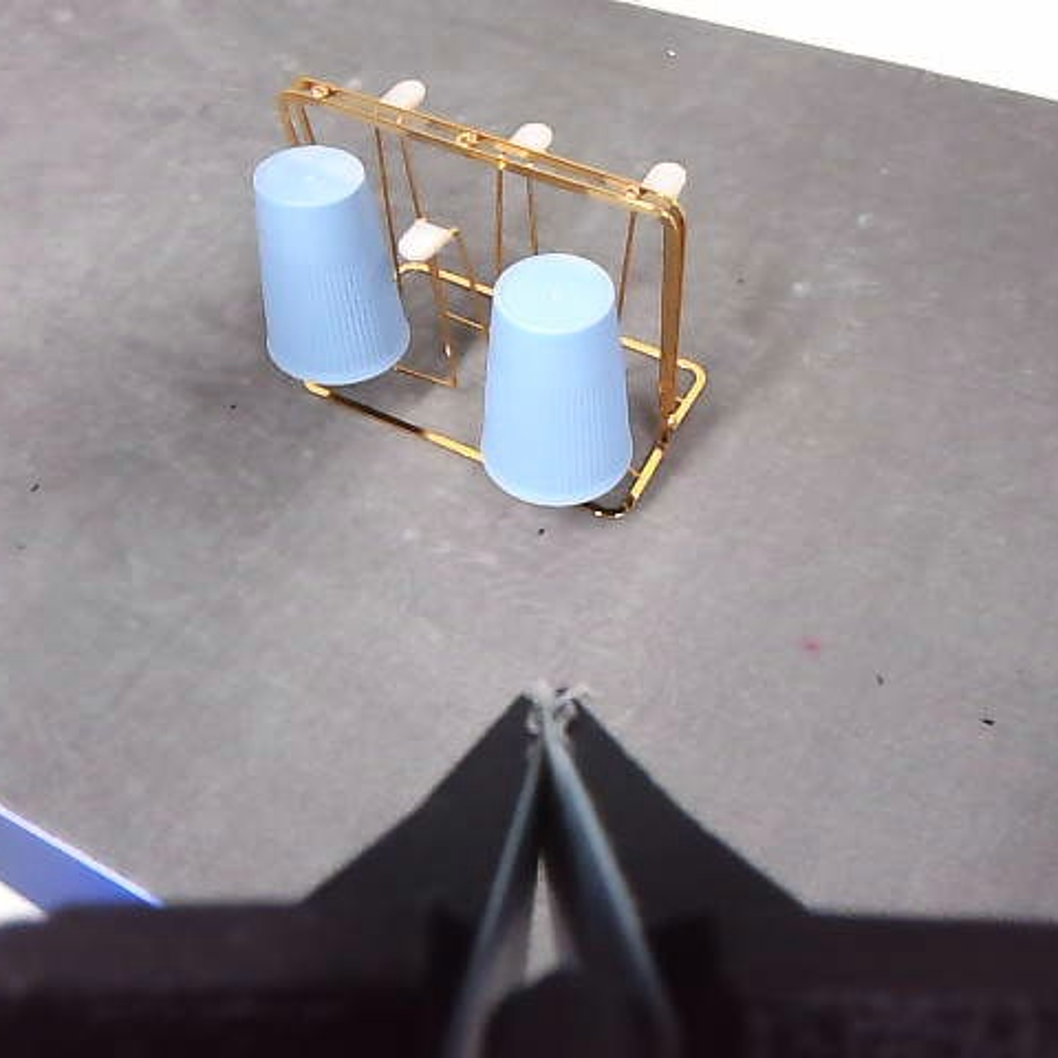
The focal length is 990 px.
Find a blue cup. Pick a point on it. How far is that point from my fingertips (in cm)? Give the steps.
Where the fingertips would meet: at (554, 717), depth ~ 13.4 cm
Blue cup: at (333, 318), depth ~ 51.8 cm
Forward = object depth - fingertip depth = 51.8 - 13.4 = 38.4 cm
Right of the fingertips ~ -11.5 cm
Down from the fingertips ~ -13.4 cm
Total distance = sqrt(forward**2 + right**2 + down**2) = sqrt(38.4**2 + (-11.5)**2 + (-13.4)**2) = 42.3 cm
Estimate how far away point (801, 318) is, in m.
0.638
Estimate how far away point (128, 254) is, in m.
0.691
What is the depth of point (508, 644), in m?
0.516
